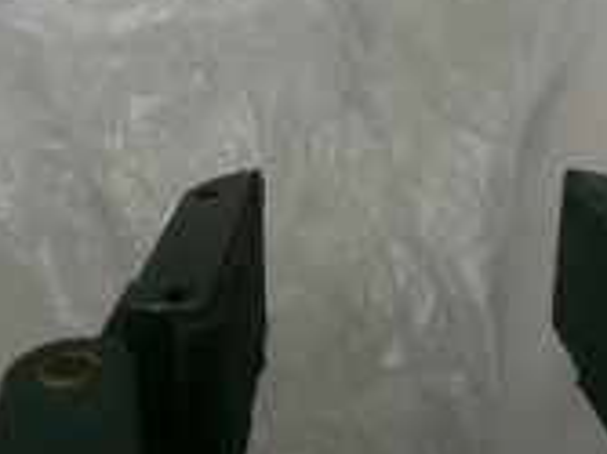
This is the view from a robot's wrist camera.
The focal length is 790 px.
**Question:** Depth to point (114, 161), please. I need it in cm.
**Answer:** approx. 15.2 centimeters

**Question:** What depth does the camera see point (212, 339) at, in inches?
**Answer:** approx. 2.9 inches

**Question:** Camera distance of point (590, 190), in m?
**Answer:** approx. 0.092 meters

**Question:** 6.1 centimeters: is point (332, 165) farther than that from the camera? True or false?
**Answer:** true

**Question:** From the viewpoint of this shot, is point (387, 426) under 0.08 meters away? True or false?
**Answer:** false

